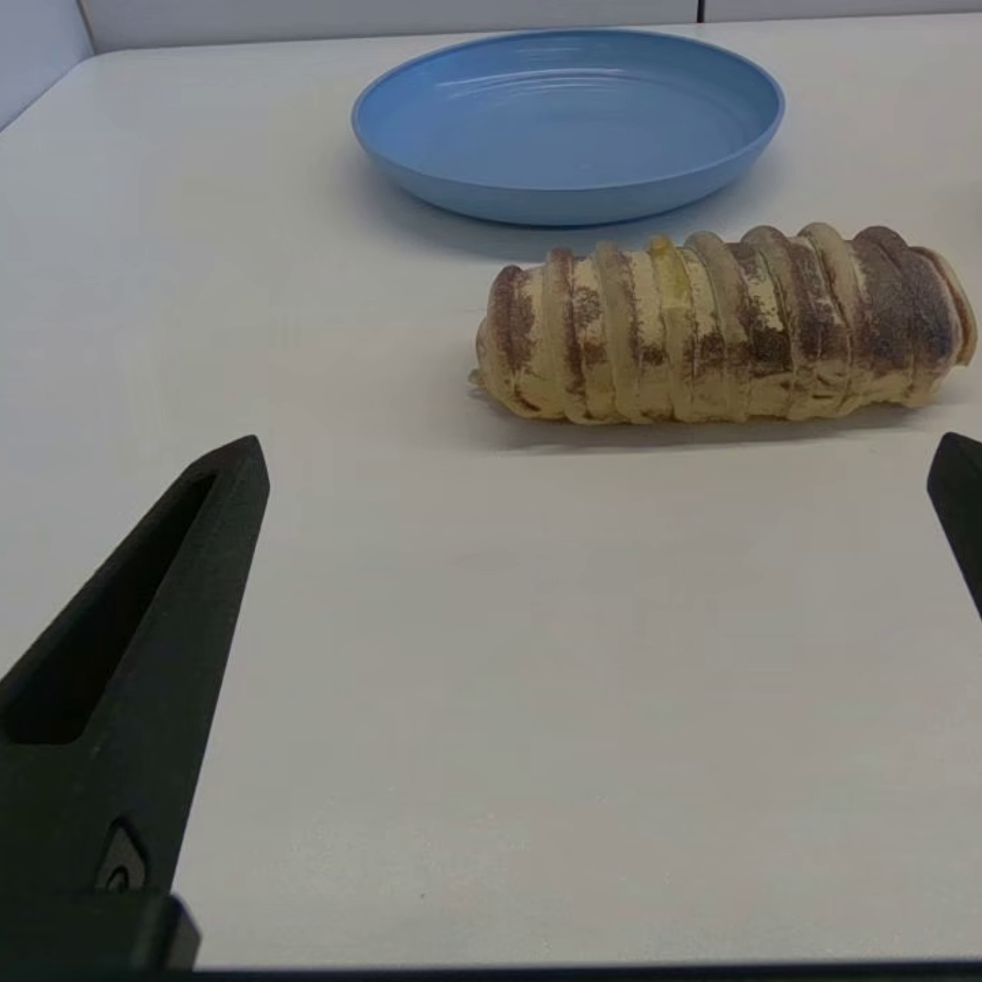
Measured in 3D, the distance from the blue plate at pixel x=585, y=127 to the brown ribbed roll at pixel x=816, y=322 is 24.5 centimetres.
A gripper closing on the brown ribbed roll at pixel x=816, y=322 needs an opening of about 5.9 centimetres.
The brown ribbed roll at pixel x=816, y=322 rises 4.0 centimetres from the table.
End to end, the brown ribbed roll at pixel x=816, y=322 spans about 14.9 centimetres.
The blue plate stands 2.5 centimetres high.
